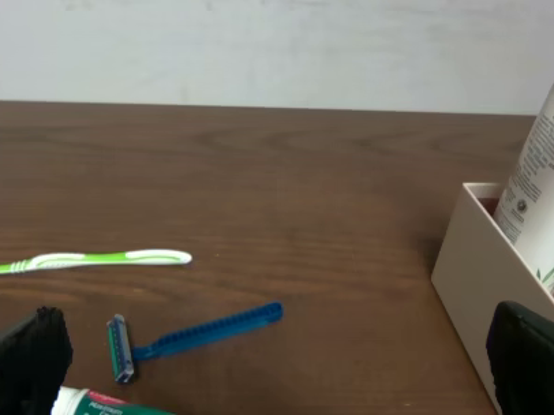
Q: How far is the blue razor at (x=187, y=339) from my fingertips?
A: About 214 millimeters
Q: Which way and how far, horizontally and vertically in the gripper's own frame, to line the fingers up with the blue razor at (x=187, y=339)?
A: 52 millimeters left; 154 millimeters down
